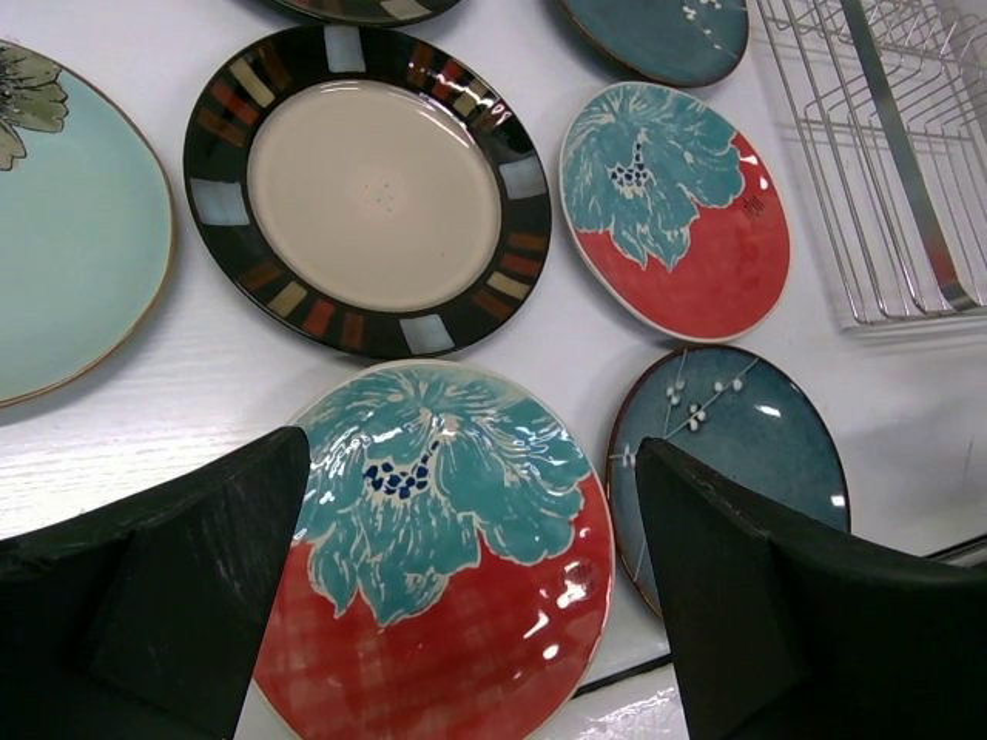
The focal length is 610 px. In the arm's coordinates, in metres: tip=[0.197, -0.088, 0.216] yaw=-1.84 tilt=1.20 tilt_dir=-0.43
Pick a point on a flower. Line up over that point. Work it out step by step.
Flower: at (437, 458)
Where the gripper would land: (338, 502)
Gap right in the picture ~ 0.055 m
Gap up in the picture ~ 0.027 m
Picture right, in the arm's axes = (cos(yaw), sin(yaw)) = (cos(-1.84), sin(-1.84)) = (-0.266, -0.964)
Picture up, in the arm's axes = (-sin(yaw), cos(yaw)) = (0.964, -0.266)
Move = gap right * picture right + gap up * picture up = 0.055 * (-0.266, -0.964) + 0.027 * (0.964, -0.266) = (0.011, -0.060) m
Goal = tip + move = (0.197, -0.088) + (0.011, -0.060) = (0.208, -0.148) m
Distance to move = sqrt(0.011**2 + (-0.060)**2) = 0.061 m
Already lined up (within 0.02 m)? 0.061 >= 0.02, so no
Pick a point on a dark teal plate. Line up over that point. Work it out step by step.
Dark teal plate: at (720, 401)
Where the gripper would land: (338, 502)
Gap right in the picture ~ 0.270 m
Gap up in the picture ~ 0.083 m
Picture right, in the arm's axes = (cos(yaw), sin(yaw)) = (cos(-1.84), sin(-1.84)) = (-0.266, -0.964)
Picture up, in the arm's axes = (-sin(yaw), cos(yaw)) = (0.964, -0.266)
Move = gap right * picture right + gap up * picture up = 0.270 * (-0.266, -0.964) + 0.083 * (0.964, -0.266) = (0.008, -0.282) m
Goal = tip + move = (0.197, -0.088) + (0.008, -0.282) = (0.205, -0.370) m
Distance to move = sqrt(0.008**2 + (-0.282)**2) = 0.282 m
Already lined up (within 0.02 m)? 0.282 >= 0.02, so no
